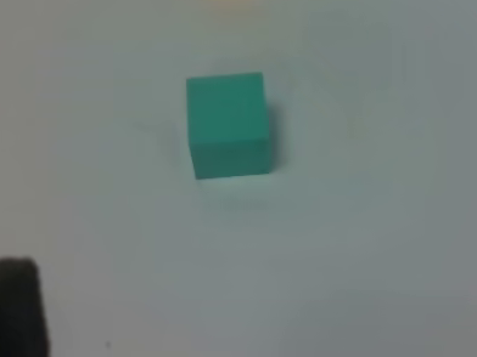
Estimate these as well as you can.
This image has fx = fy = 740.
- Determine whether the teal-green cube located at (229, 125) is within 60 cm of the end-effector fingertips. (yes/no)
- yes
